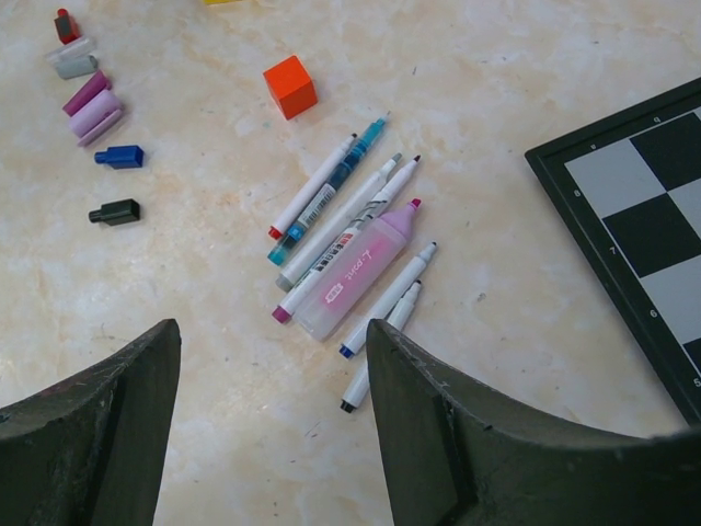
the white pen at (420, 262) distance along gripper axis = 4 inches
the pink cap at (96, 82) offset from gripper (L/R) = left by 5 inches
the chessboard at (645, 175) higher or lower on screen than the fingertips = higher
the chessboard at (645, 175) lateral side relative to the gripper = right
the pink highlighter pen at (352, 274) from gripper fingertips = 5 inches
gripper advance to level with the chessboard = 5 inches
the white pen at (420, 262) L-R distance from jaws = right by 3 inches
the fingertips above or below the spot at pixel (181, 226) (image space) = below
